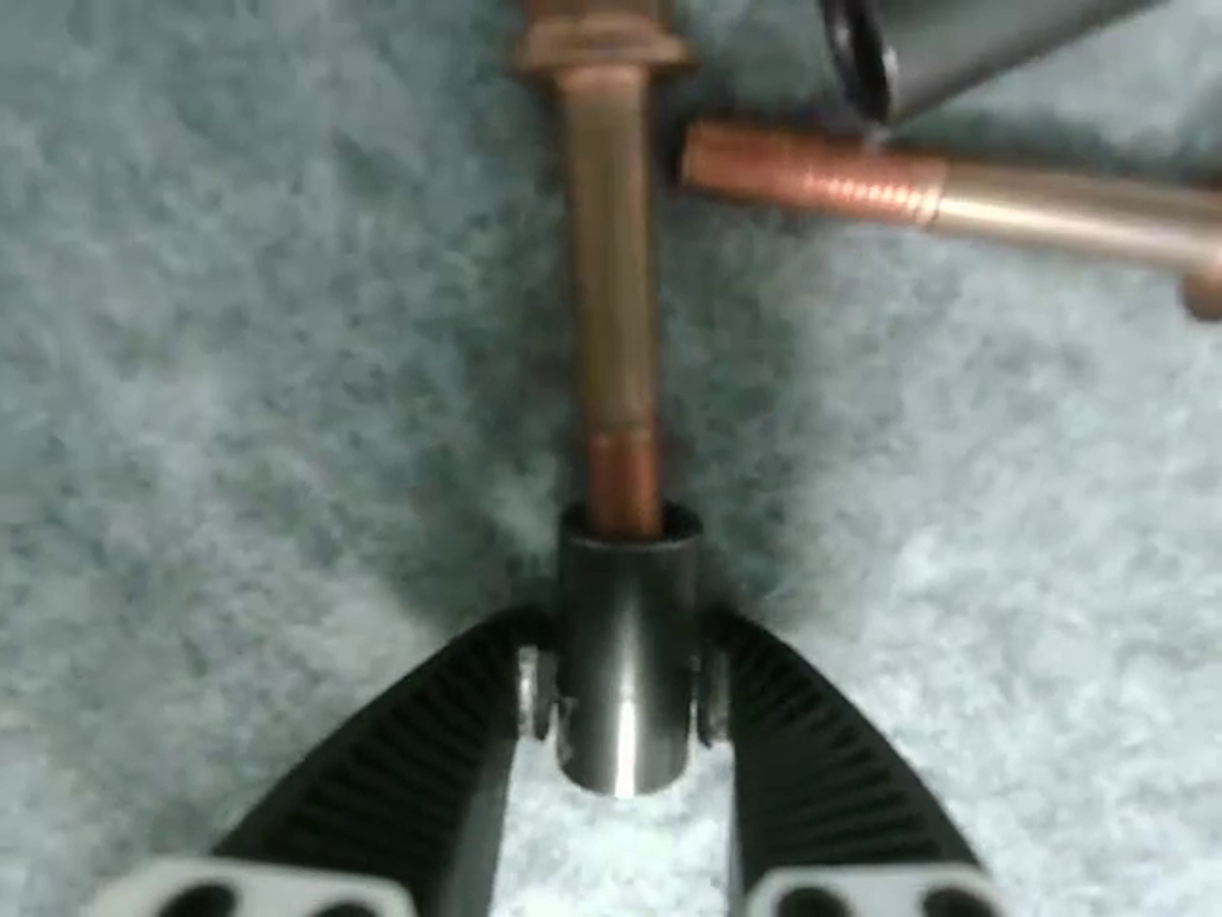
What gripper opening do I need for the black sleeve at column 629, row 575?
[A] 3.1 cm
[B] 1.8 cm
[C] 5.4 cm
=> B
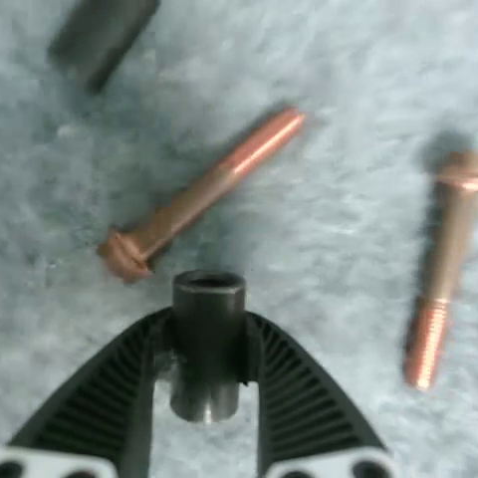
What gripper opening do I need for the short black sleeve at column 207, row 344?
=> 1.9 cm
